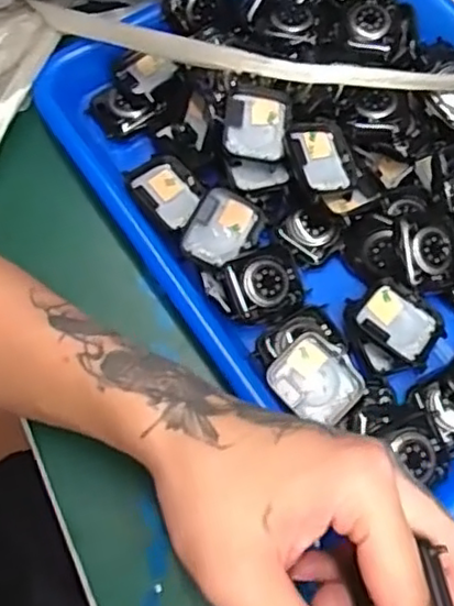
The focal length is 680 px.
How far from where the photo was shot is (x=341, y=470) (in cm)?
23.1

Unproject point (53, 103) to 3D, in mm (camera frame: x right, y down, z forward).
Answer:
(-99, -117, 393)

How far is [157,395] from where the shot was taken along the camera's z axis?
0.881 ft

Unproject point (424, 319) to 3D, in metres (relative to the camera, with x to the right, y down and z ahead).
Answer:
(0.106, 0.008, 0.354)

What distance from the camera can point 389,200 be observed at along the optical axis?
366mm

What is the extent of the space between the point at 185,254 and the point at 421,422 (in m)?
0.15

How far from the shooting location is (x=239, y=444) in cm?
25.0

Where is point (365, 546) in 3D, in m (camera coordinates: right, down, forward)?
(0.047, 0.079, 0.229)

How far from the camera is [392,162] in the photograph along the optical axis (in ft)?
1.26

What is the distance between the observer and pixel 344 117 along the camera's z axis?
0.37m

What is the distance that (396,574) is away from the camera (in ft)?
0.74

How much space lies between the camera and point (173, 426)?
0.26 meters

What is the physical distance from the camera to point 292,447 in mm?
244

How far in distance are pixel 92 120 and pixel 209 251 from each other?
116mm
